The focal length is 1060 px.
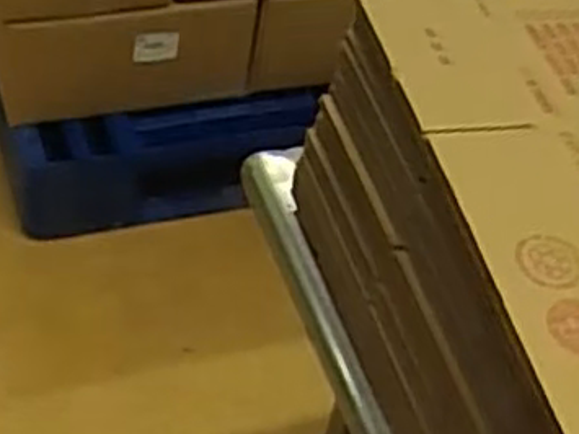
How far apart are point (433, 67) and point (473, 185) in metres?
0.110

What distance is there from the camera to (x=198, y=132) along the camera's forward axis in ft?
5.633

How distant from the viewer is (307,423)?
156.2 centimetres

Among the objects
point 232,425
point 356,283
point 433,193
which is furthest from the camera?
point 232,425

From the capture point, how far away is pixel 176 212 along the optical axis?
1.784 meters

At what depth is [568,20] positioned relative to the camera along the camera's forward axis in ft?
2.607

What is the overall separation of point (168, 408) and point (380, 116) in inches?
37.70

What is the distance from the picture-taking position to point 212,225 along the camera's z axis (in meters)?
1.795

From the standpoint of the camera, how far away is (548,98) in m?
0.720

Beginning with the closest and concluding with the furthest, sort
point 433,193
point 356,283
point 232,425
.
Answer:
point 433,193
point 356,283
point 232,425

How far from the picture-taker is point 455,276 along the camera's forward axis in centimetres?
67.1

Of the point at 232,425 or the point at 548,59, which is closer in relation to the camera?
the point at 548,59

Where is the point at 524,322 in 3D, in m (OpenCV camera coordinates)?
(0.129, 0.058, 0.593)

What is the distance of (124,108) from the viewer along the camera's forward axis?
169.8 cm

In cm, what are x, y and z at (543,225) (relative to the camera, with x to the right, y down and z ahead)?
(15.0, 0.5, 63.8)

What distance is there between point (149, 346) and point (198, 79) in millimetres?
437

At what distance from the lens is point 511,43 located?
0.767 m

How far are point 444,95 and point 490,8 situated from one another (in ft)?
0.382

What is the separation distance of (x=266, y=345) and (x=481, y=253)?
997 mm

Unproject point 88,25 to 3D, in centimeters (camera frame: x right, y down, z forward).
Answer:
(-30.7, -29.2, 160.5)

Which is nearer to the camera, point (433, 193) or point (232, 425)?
point (433, 193)

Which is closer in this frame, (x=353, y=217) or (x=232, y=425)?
(x=353, y=217)

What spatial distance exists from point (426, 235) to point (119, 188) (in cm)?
107.1
